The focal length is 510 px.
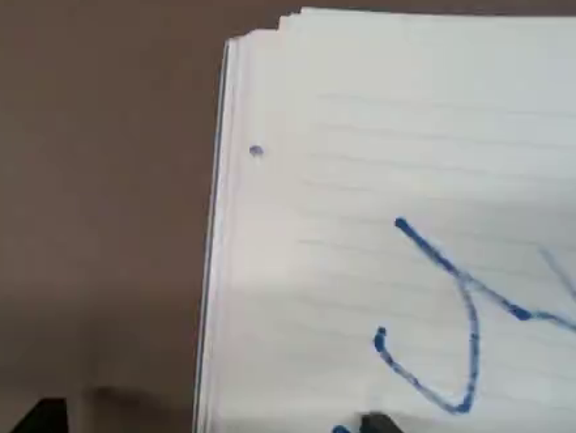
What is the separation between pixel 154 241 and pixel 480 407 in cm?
10.2

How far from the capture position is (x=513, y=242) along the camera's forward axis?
0.136m

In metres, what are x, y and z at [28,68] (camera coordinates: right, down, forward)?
(-0.083, -0.047, 0.157)

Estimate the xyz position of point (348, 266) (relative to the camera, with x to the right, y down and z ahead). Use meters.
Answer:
(0.016, 0.014, 0.141)

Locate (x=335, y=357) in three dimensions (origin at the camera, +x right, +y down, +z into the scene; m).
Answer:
(0.013, 0.039, 0.141)

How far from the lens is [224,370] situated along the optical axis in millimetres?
145

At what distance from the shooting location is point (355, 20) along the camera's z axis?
0.475ft

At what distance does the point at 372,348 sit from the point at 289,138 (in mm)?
63

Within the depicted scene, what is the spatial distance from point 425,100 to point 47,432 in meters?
0.130

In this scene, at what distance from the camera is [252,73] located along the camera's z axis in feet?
0.482

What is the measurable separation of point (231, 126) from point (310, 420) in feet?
0.285

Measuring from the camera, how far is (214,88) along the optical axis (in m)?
0.150

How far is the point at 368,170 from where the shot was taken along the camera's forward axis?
14.2cm

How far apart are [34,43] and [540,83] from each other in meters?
0.148

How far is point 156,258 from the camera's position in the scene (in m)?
0.151

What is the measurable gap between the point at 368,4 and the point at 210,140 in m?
0.059

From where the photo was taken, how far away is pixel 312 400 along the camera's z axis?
0.463ft

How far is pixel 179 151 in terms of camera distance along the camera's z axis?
5.96 inches
